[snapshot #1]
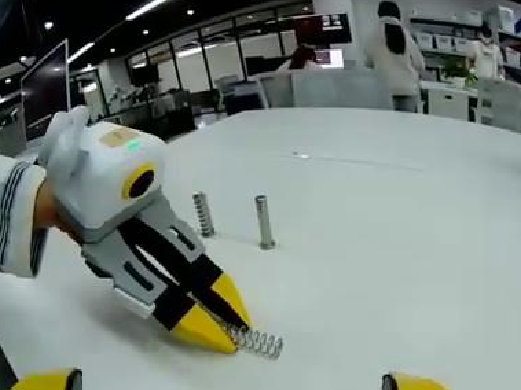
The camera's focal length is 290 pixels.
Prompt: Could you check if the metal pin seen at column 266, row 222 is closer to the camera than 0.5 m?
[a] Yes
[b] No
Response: a

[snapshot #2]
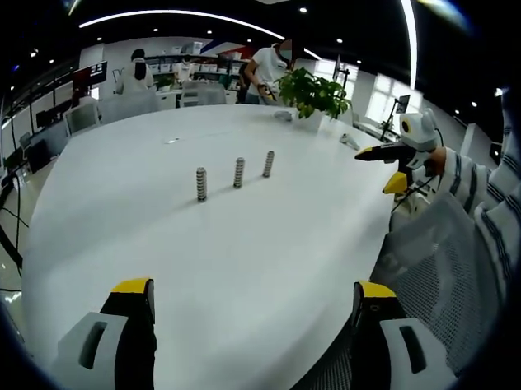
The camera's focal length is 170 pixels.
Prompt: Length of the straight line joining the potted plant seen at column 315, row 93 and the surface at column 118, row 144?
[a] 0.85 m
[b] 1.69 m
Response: a

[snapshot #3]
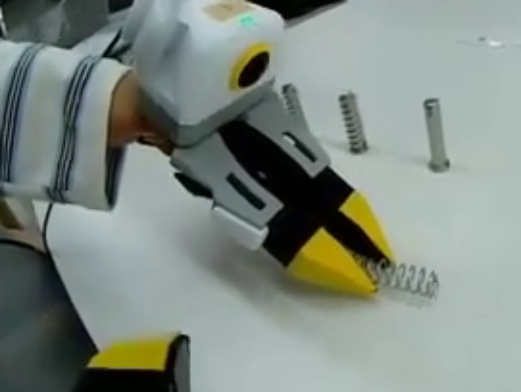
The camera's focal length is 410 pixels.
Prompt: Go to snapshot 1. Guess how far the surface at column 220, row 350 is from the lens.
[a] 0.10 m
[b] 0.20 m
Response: b

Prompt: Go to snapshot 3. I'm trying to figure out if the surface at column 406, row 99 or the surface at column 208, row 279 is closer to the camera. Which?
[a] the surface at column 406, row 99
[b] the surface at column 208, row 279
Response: b

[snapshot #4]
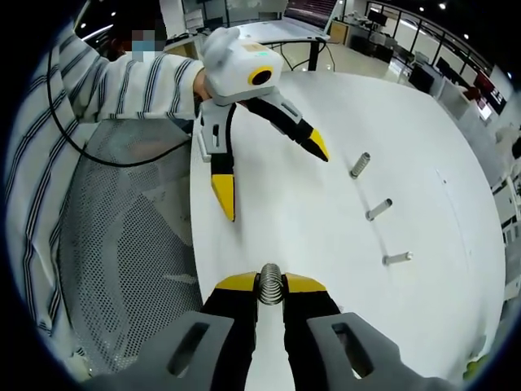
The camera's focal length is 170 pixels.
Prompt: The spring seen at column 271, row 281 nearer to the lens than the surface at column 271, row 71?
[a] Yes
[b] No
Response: a

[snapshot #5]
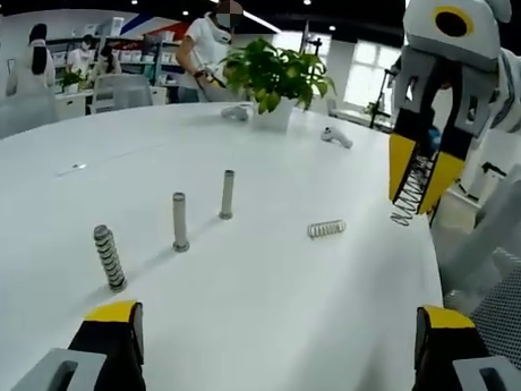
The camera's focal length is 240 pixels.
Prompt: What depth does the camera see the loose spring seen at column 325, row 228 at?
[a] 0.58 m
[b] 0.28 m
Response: b

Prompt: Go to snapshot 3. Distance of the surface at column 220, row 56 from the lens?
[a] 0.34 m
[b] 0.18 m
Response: b

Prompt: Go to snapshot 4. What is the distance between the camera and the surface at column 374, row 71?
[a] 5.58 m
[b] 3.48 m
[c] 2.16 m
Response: c

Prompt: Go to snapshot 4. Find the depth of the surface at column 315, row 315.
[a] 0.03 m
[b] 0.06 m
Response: b

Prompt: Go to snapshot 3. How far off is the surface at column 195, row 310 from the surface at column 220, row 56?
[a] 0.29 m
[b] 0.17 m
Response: b

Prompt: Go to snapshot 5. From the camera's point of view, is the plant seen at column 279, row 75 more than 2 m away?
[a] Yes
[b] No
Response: b

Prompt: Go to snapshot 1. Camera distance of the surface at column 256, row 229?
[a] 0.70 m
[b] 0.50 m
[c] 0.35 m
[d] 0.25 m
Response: c

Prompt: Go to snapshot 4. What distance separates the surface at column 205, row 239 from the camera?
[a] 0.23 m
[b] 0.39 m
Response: a

